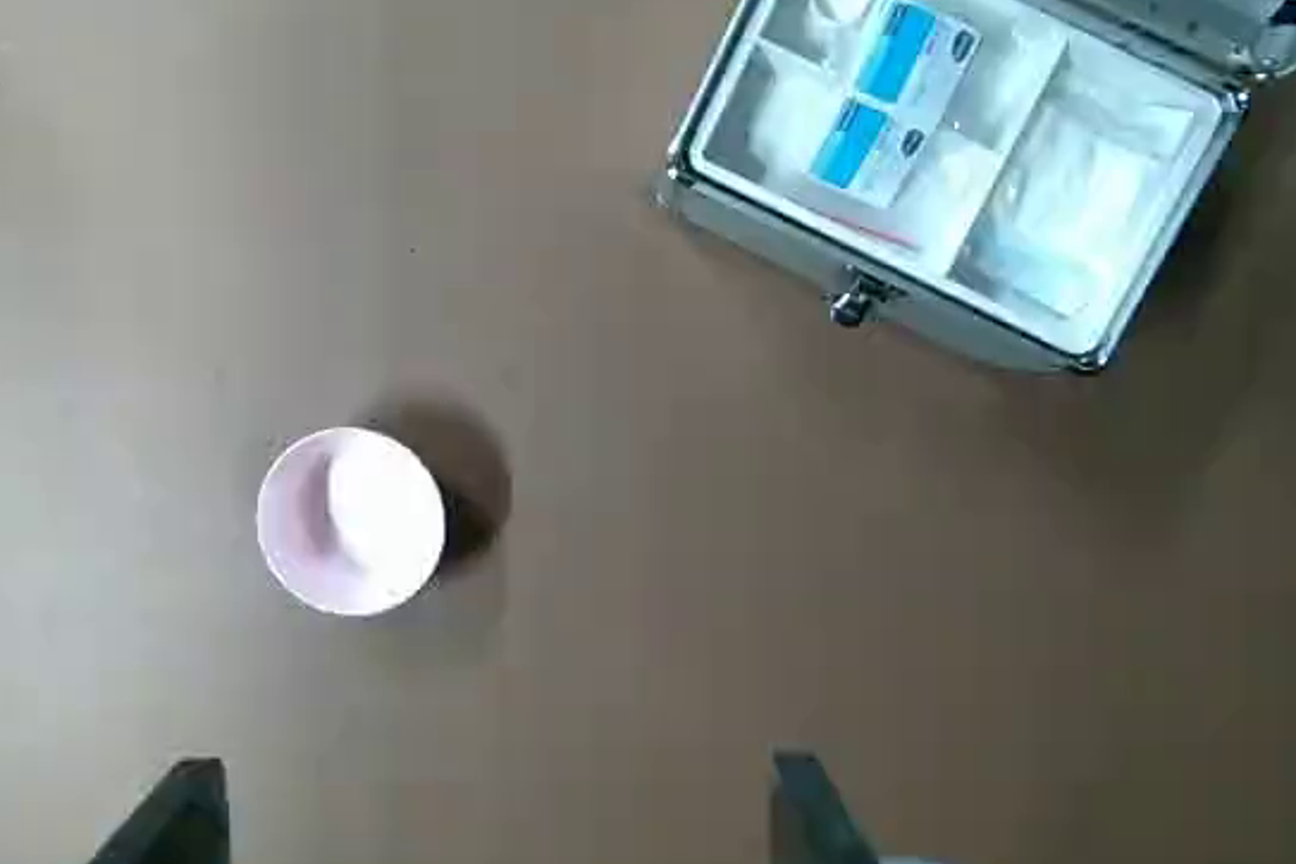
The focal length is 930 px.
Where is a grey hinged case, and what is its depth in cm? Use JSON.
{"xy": [986, 72], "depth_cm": 46.9}
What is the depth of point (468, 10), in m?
0.58
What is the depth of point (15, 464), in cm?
62.9
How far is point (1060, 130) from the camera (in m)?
0.48
